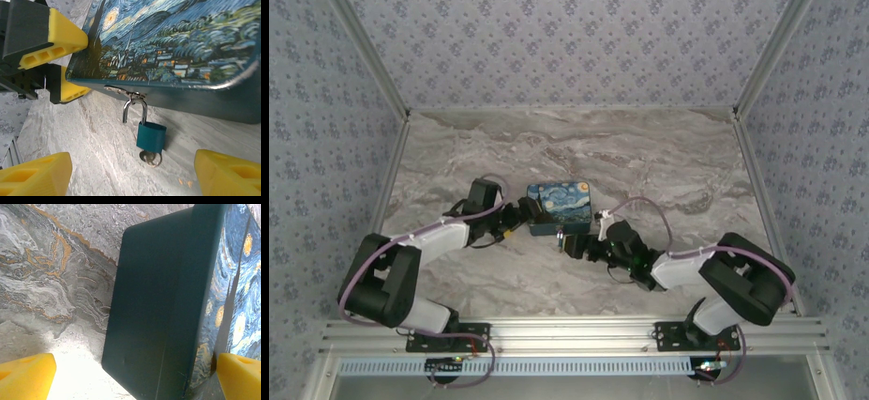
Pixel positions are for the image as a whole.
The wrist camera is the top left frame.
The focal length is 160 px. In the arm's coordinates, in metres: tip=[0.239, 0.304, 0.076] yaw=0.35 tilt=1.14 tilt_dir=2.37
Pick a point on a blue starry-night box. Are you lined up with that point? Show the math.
Blue starry-night box: pixel (175, 37)
Spot straight below the gripper: (182, 166)
Gap right in the image ≈ 0.046 m (measured in the arm's xy plane; from this camera angle, the point appears left of the landing spot)
Gap up in the image ≈ 0.051 m
Image right, in the arm's axes = (cos(yaw), sin(yaw)) = (cos(0.35), sin(0.35)) = (0.939, 0.343)
Image up, in the arm's axes = (-sin(yaw), cos(yaw)) = (-0.343, 0.939)
Move = gap right × image right + gap up × image up = 0.046 × (0.939, 0.343) + 0.051 × (-0.343, 0.939) = (0.026, 0.064) m
Goal = tip + move = (0.239, 0.304) + (0.026, 0.064) = (0.265, 0.368) m
Length of the move = √(0.026² + 0.064²) = 0.069 m
Lined up (within 0.02 m)? 0.069 ≥ 0.02, so no
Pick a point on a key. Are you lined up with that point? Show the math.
Key: pixel (150, 157)
Spot straight below the gripper: (182, 166)
Gap right in the image ≈ -0.032 m
Gap up in the image ≈ 0.011 m
Image right, in the arm's axes = (cos(yaw), sin(yaw)) = (cos(0.35), sin(0.35)) = (0.939, 0.343)
Image up, in the arm's axes = (-sin(yaw), cos(yaw)) = (-0.343, 0.939)
Move = gap right × image right + gap up × image up = -0.032 × (0.939, 0.343) + 0.011 × (-0.343, 0.939) = (-0.034, -0.001) m
Goal = tip + move = (0.239, 0.304) + (-0.034, -0.001) = (0.205, 0.303) m
Length of the move = √((-0.034)² + (-0.001)²) = 0.034 m
Lined up (within 0.02 m)? 0.034 ≥ 0.02, so no
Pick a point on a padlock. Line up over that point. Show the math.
Padlock: pixel (151, 136)
Spot straight below the gripper: (182, 166)
Gap right in the image ≈ -0.010 m
Gap up in the image ≈ 0.022 m
Image right, in the arm's axes = (cos(yaw), sin(yaw)) = (cos(0.35), sin(0.35)) = (0.939, 0.343)
Image up, in the arm's axes = (-sin(yaw), cos(yaw)) = (-0.343, 0.939)
Move = gap right × image right + gap up × image up = -0.010 × (0.939, 0.343) + 0.022 × (-0.343, 0.939) = (-0.017, 0.017) m
Goal = tip + move = (0.239, 0.304) + (-0.017, 0.017) = (0.222, 0.321) m
Length of the move = √((-0.017)² + 0.017²) = 0.024 m
Lined up before the move (within 0.02 m)? 0.024 ≥ 0.02, so no
